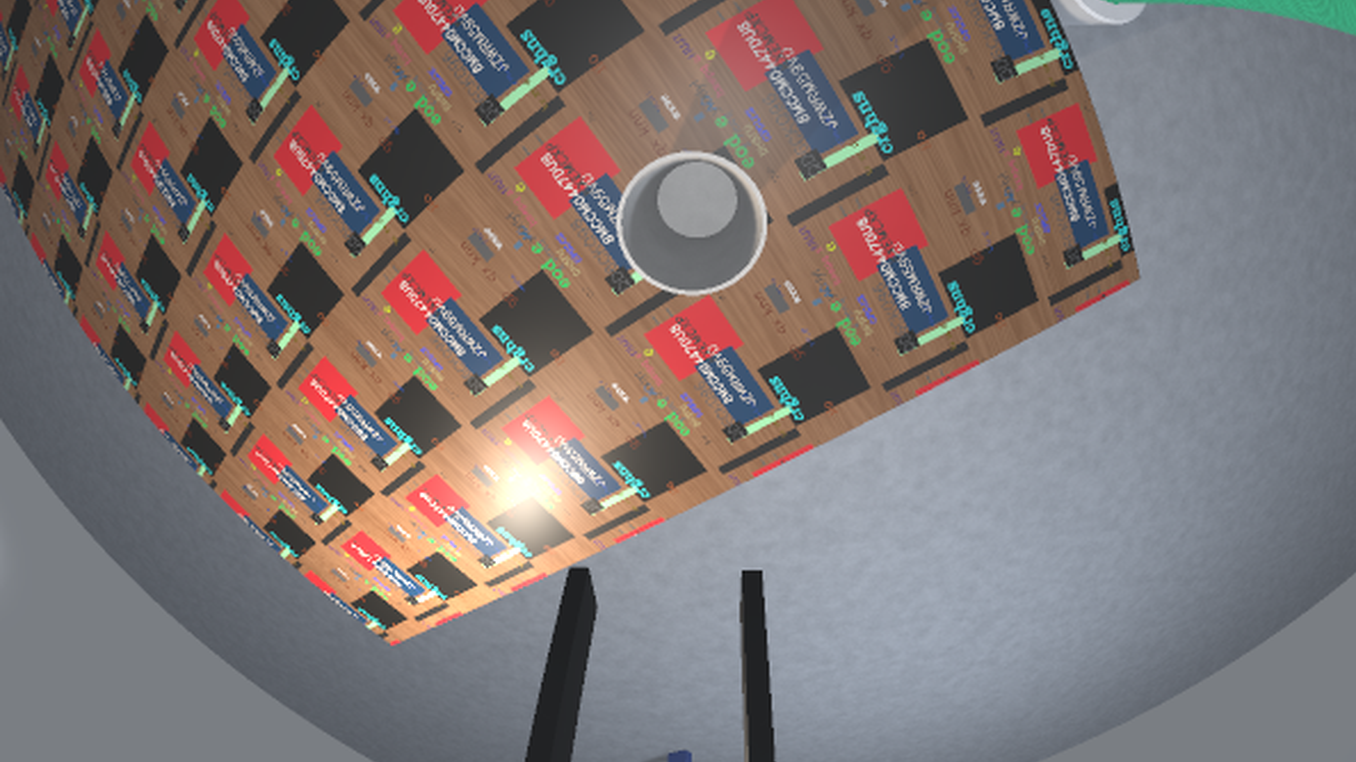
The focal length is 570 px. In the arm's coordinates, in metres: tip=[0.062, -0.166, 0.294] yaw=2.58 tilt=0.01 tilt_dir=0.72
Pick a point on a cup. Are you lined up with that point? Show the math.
Cup: at (692, 222)
Spot straight below the gripper: (708, 205)
Error right in the image ≈ -0.012 m
Error up in the image ≈ -0.013 m
Image right, in the arm's axes = (cos(yaw), sin(yaw)) = (cos(2.58), sin(2.58)) = (-0.846, 0.533)
Image up, in the arm's axes = (-sin(yaw), cos(yaw)) = (-0.533, -0.846)
Move = error right * image right + error up * image up = -0.012 * (-0.846, 0.533) + (-0.013) * (-0.533, -0.846) = (0.017, 0.005) m
Goal = tip + move = (0.062, -0.166) + (0.017, 0.005) = (0.079, -0.161) m
Length of the move = sqrt(0.017^2 + 0.005^2) = 0.018 m
Lined up (within 0.02 m)? 0.018 < 0.02, so yes
